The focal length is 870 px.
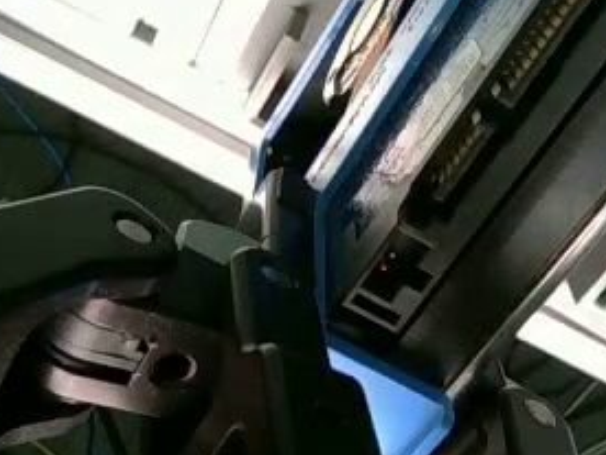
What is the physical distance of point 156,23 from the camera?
32.1 cm

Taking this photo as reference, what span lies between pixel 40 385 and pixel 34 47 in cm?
24.8

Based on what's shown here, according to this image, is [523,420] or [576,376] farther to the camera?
[576,376]

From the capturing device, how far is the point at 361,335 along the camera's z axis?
0.132m

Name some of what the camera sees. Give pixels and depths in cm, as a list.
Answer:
- disk [525,40]: 11.9 cm

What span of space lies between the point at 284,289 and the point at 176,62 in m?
0.227

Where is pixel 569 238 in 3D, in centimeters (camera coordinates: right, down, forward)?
(3.8, 0.2, 12.5)

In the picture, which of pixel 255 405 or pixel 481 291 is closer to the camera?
pixel 255 405

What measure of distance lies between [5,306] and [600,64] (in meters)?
0.081

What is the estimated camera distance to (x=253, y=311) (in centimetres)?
10.6

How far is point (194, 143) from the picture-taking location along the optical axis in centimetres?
33.8

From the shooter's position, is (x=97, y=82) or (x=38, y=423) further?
(x=97, y=82)

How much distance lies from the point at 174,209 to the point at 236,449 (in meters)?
1.198

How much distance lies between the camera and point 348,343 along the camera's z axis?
5.16 inches

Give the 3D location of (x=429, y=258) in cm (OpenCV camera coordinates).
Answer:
(1.9, 0.5, 12.9)

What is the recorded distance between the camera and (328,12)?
30.8 cm

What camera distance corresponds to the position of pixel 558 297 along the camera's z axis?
1.153 ft

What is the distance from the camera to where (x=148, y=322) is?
106 mm
